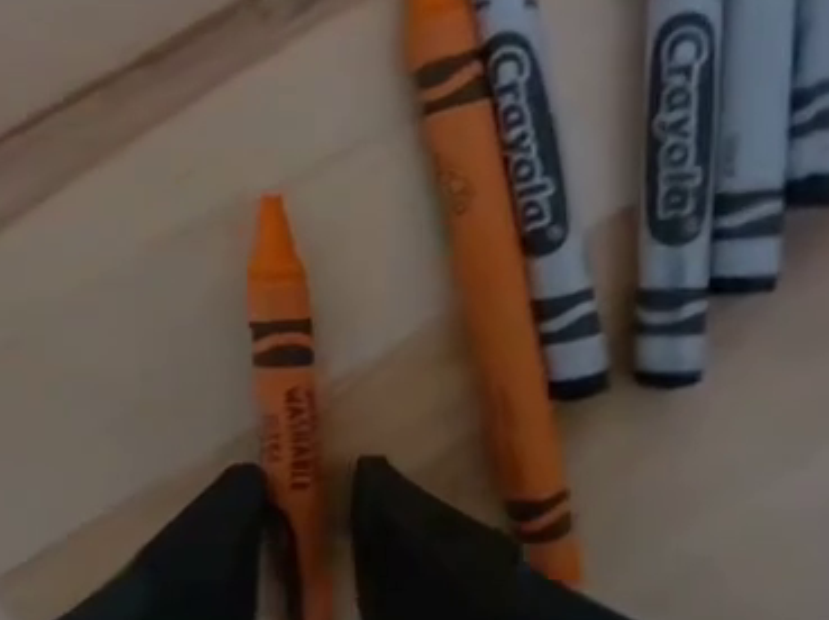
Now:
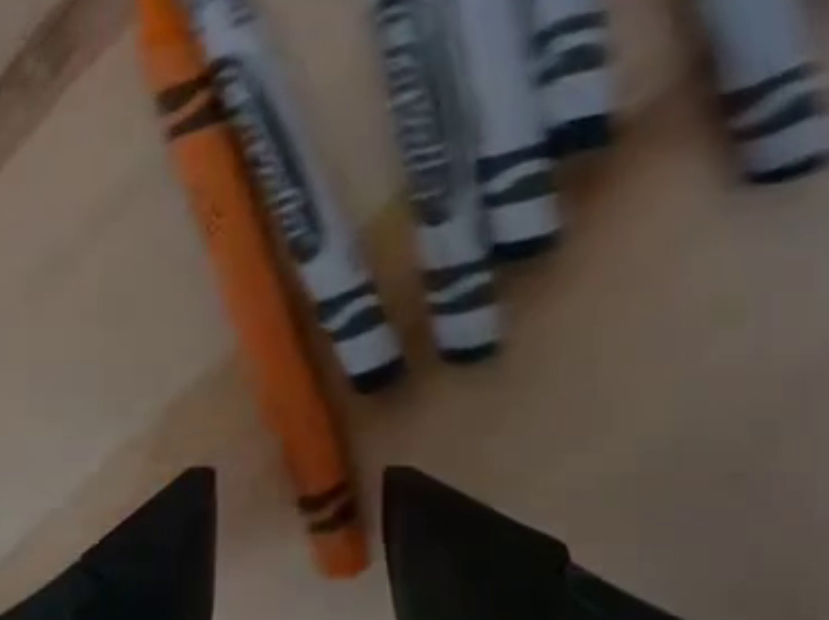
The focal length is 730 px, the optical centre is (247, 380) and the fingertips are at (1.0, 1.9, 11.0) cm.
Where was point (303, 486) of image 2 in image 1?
[516, 489]
